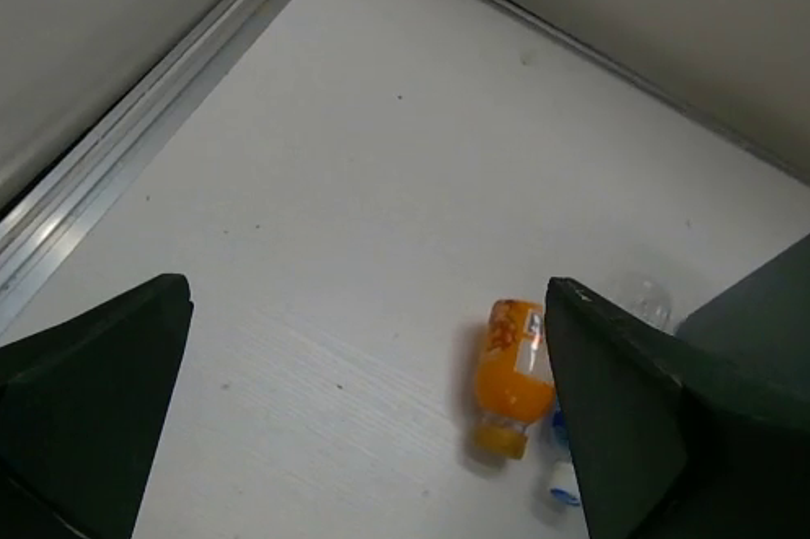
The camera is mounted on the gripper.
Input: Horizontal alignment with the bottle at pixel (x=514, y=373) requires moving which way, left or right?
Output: right
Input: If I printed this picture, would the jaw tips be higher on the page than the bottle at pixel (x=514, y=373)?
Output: yes
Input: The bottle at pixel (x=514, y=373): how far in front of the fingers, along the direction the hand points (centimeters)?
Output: approximately 13.6 centimeters
